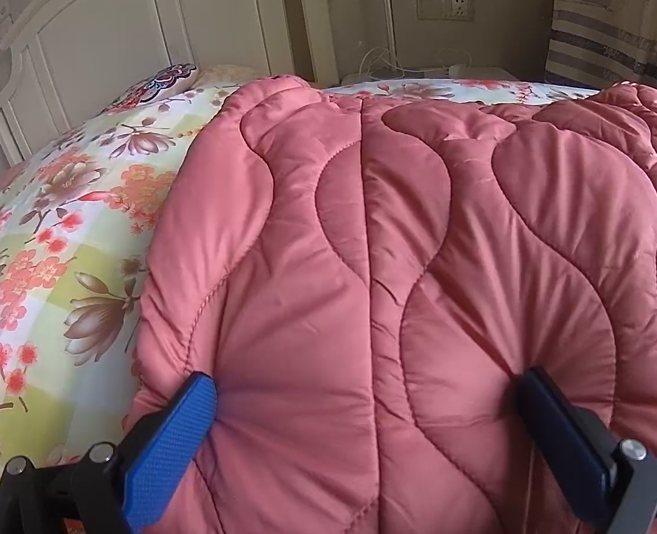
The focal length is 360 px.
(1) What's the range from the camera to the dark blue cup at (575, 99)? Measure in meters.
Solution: no dark blue cup in this image
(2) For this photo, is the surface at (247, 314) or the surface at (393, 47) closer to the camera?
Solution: the surface at (247, 314)
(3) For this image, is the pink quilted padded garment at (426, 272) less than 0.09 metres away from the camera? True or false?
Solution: false
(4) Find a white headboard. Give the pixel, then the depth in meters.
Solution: (133, 19), 0.798 metres
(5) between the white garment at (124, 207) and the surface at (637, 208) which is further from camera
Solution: no white garment in view
